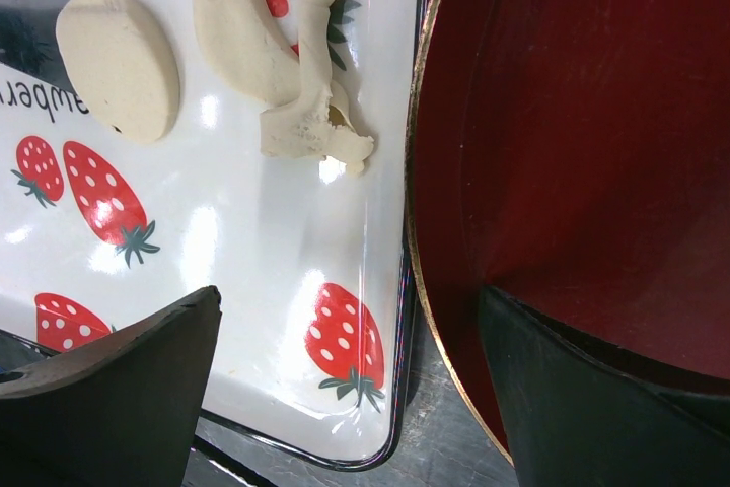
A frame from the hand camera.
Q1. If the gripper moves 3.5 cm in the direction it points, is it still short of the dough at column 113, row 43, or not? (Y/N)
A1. Y

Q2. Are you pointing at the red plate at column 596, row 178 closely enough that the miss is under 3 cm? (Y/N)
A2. N

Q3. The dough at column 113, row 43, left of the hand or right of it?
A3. Easy: left.

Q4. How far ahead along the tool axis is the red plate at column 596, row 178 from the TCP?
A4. Close to 1.0 cm.

